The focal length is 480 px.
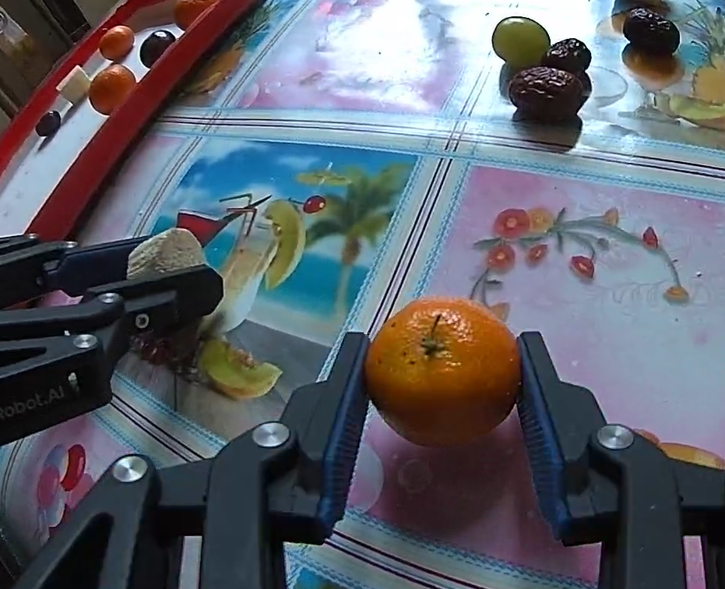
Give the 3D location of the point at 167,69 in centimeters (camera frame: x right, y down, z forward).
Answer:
(-12.9, -13.5, 26.2)

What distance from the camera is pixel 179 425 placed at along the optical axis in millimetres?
163

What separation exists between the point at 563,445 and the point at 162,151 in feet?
0.852

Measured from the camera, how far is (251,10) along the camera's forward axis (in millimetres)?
306

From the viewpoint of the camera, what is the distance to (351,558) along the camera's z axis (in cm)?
12.2

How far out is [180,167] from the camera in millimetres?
239

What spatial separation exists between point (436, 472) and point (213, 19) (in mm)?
301

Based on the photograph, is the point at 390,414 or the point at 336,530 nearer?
the point at 390,414

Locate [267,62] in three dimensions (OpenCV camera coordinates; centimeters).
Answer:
(-6.1, -13.6, 26.0)

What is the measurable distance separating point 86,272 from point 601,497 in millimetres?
188

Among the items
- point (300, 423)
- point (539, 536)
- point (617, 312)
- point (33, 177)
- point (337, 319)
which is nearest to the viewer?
point (300, 423)

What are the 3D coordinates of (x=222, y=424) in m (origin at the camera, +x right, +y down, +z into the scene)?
(-0.049, 0.045, 0.157)

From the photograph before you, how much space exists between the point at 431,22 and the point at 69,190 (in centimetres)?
22.4

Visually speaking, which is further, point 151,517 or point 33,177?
point 33,177

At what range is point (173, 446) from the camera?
0.523 feet

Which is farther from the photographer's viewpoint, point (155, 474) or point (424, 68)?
point (424, 68)

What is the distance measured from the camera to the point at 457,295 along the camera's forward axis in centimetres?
15.2

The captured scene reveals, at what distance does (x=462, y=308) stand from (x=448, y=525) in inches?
2.42

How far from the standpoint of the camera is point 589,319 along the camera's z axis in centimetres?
13.2

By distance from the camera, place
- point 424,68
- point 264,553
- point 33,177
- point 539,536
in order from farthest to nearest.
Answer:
point 33,177, point 424,68, point 539,536, point 264,553

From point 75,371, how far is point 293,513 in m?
0.074

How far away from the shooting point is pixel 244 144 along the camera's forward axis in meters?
0.228

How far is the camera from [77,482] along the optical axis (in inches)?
6.52
